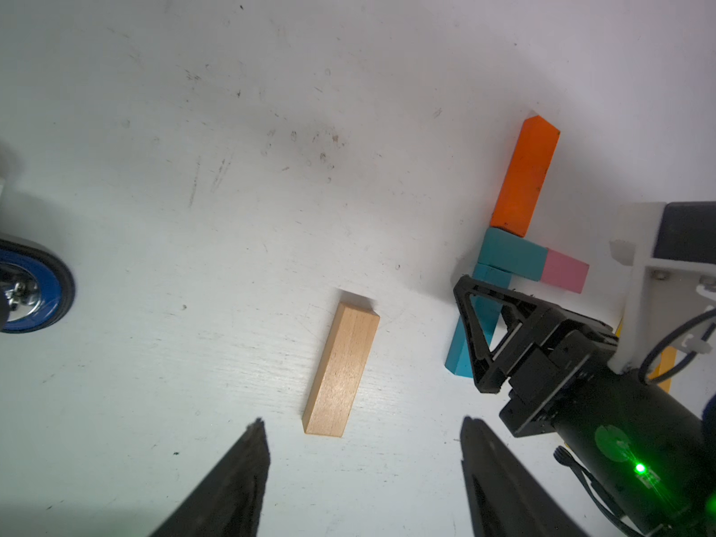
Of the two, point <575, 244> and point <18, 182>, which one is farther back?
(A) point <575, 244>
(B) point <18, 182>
(A) point <575, 244>
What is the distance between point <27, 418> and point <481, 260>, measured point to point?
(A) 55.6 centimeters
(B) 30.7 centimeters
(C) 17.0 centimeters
(B) 30.7 centimeters
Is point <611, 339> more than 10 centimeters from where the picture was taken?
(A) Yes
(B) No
(A) Yes
